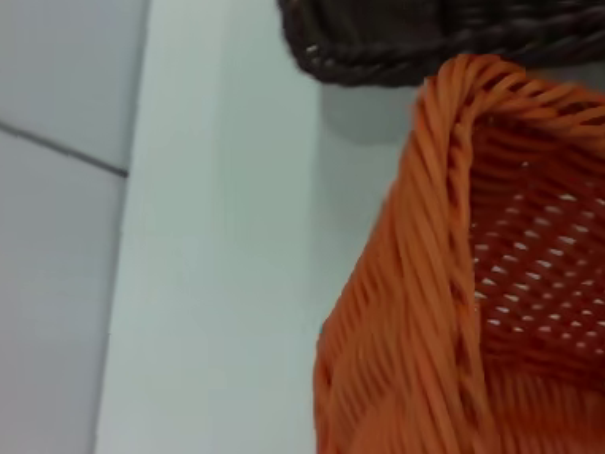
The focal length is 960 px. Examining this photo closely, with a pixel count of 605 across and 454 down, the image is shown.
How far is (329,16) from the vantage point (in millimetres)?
389

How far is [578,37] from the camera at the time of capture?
0.333 metres

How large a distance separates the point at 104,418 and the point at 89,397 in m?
0.016

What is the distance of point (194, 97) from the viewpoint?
0.542 metres

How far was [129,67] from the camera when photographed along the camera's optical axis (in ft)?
1.834

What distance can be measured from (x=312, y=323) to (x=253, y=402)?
0.052 m

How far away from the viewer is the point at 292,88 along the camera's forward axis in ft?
1.664

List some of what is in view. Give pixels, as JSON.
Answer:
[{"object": "orange basket", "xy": [539, 381]}]

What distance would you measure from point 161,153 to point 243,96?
6.2 centimetres

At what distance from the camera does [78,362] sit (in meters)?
0.524

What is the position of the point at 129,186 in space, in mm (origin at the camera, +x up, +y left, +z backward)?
(24, 100, -554)

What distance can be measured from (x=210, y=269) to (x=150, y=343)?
58 millimetres

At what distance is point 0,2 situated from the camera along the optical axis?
478 millimetres

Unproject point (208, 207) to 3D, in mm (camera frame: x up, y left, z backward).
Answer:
(11, 51, -523)

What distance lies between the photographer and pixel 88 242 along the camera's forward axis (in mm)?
527
